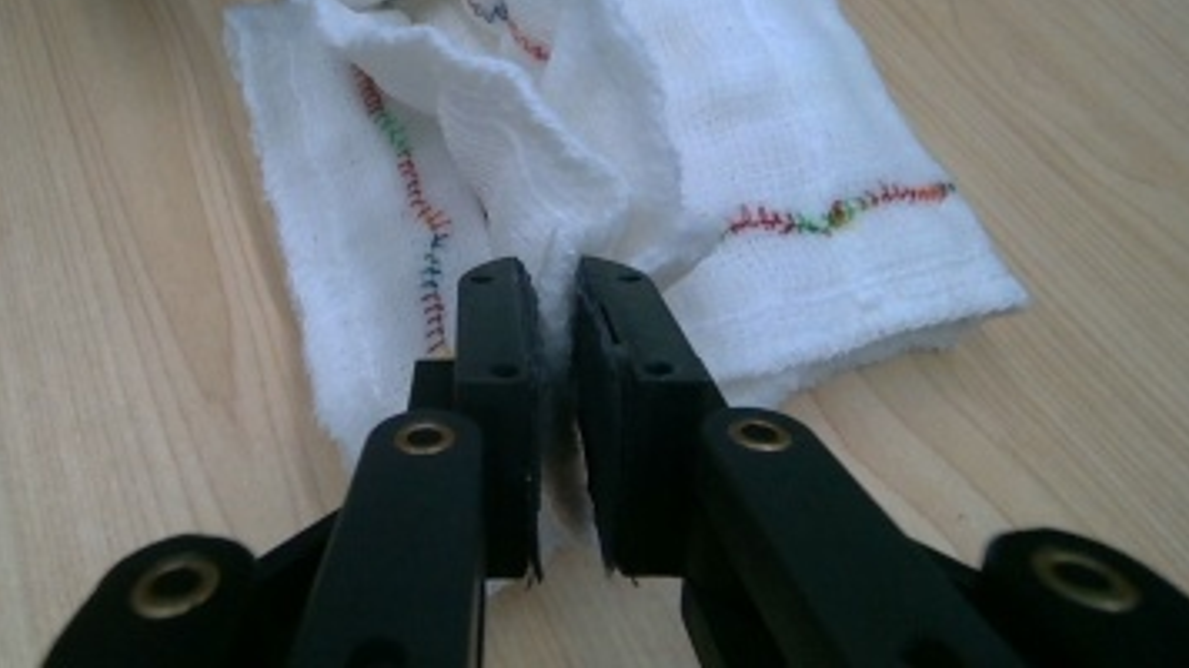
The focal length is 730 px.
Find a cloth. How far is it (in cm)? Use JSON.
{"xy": [556, 75], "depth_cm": 12.7}
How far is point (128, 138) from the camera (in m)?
0.165
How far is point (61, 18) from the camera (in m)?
0.181
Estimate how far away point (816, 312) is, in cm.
13.7
